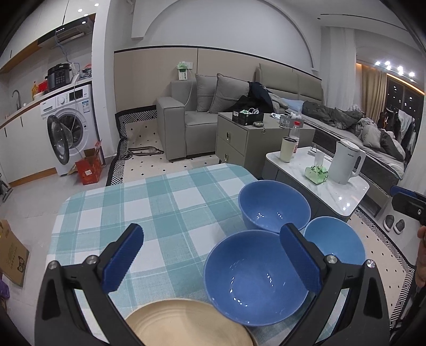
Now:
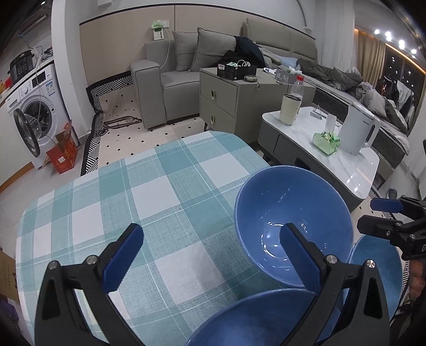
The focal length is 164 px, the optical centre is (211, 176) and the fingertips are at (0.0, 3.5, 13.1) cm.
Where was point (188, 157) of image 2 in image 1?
[203, 179]
